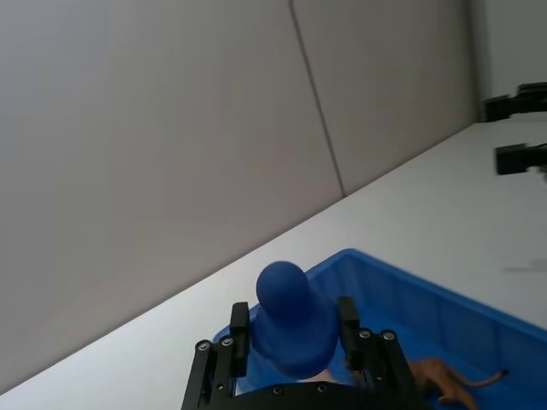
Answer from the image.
How far off is the surface at <32, 133> from whoever took this picture?
Answer: 41.7 centimetres from the camera.
I need to know which of the surface at <116, 360> and the surface at <396, 40> is farther from the camera.
Answer: That's the surface at <396, 40>.
The surface at <531, 14> vs the surface at <472, 358>, which is nearer the lens?
Answer: Going with the surface at <472, 358>.
How far into the scene is the surface at <14, 253>, counting from the camera?
Answer: Somewhere near 43.0 centimetres.
How much distance lies between the surface at <14, 253> and the surface at <116, 360>, point to point?
Answer: Around 19.1 centimetres, point to point.
